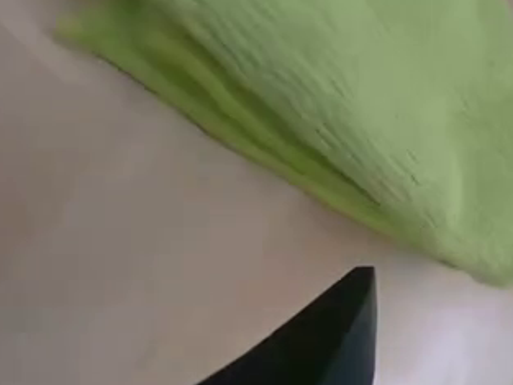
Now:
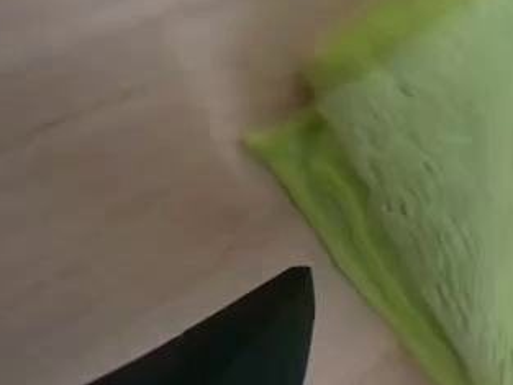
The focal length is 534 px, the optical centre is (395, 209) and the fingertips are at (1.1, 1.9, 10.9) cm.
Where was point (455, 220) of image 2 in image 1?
[311, 58]
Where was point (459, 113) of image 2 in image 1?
out of view
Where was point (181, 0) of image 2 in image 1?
out of view
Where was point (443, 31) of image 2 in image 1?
out of view
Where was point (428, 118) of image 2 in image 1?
out of view
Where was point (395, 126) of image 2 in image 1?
out of view
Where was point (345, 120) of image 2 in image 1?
out of view
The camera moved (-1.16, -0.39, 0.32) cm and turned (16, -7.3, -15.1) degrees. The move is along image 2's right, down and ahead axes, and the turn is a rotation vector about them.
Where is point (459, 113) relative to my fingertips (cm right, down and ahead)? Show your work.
Match in image 1: out of view, so can't triangulate
Depth: about 13.0 cm
Right of the camera = (x - centre x) * depth / focal length = (459 - 395) * 13.0 / 534 = 1.6 cm
Down from the camera = (y - centre y) * depth / focal length = (113 - 209) * 13.0 / 534 = -2.3 cm
Offset = (right, down, depth) - fingertips = (1.6, -2.3, 13.0) - (1.1, 1.9, 10.9) = (0.5, -4.2, 2.1) cm
Would closing now pinch that exact spot? no
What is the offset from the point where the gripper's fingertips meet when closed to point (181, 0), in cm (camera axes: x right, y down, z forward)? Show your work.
Match in image 1: out of view, so can't triangulate
Depth: about 9.5 cm
Right of the camera = (x - centre x) * depth / focal length = (181 - 395) * 9.5 / 534 = -3.8 cm
Down from the camera = (y - centre y) * depth / focal length = (0 - 209) * 9.5 / 534 = -3.7 cm
Offset = (right, down, depth) - fingertips = (-3.8, -3.7, 9.5) - (1.1, 1.9, 10.9) = (-4.9, -5.6, -1.4) cm
Would closing now pinch that exact spot? no
